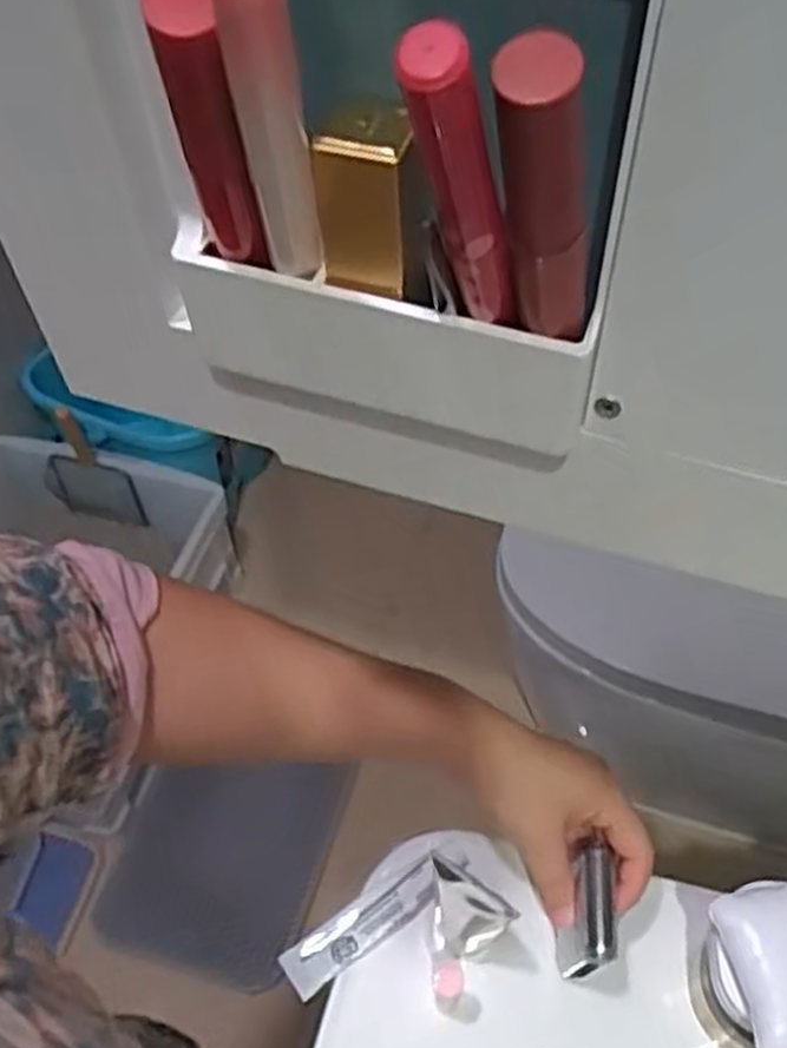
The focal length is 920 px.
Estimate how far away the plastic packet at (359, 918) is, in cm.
54.6
